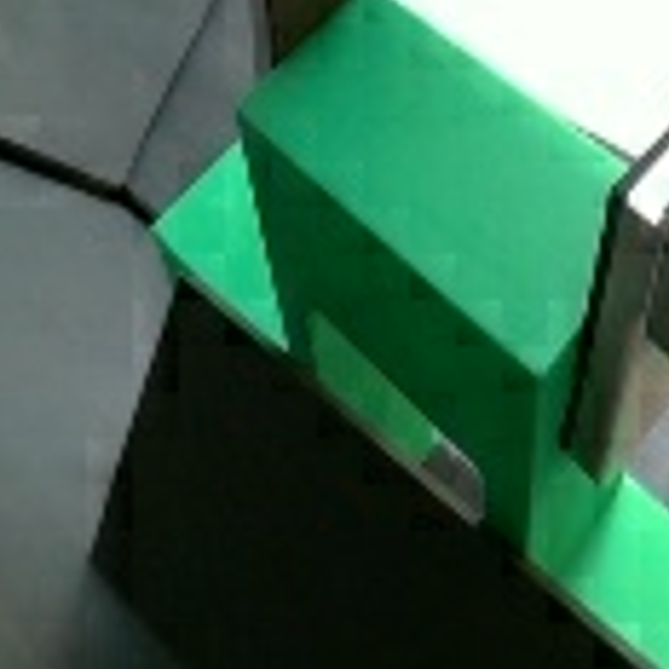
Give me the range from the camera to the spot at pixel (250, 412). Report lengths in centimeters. 16.8 cm
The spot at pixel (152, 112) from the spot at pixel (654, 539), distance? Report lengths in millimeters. 438 mm
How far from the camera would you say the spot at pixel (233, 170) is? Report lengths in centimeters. 22.8 cm
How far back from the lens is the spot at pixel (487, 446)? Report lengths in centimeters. 13.3 cm
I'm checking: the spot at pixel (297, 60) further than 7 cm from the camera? Yes
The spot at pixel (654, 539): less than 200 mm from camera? Yes
